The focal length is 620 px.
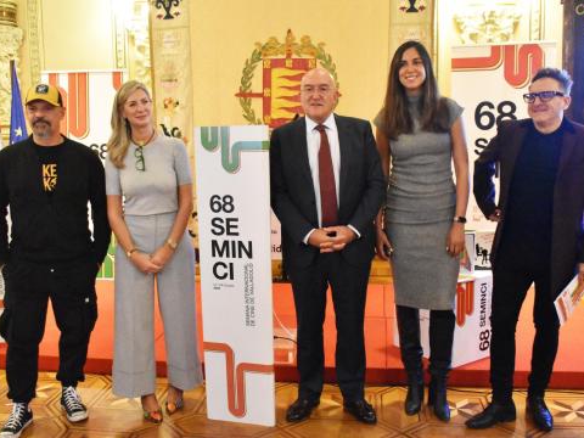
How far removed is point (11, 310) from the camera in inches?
109

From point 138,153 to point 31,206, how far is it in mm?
513

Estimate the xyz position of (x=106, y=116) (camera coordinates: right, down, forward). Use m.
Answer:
(-1.35, -0.75, 4.47)

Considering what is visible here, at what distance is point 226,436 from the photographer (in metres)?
2.78

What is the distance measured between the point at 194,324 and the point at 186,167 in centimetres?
74

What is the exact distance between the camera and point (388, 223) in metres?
2.85

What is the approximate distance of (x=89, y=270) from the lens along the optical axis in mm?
2812

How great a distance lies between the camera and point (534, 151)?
256cm

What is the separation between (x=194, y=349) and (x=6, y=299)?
34.7 inches

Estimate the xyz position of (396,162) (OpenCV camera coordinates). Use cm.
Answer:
(47, -25, 278)

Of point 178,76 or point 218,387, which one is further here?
point 178,76

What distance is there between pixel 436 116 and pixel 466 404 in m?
1.43

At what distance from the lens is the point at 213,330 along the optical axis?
2.77 m

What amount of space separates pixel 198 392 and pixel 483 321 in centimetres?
159

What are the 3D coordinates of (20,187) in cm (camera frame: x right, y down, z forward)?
(-118, -13, 266)

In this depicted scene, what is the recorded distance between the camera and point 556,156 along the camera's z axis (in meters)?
2.53

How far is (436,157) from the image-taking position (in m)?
2.72

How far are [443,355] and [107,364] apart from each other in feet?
6.15

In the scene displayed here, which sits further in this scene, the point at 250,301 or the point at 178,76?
the point at 178,76

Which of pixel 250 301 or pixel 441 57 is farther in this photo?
pixel 441 57

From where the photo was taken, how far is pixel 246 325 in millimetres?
2721
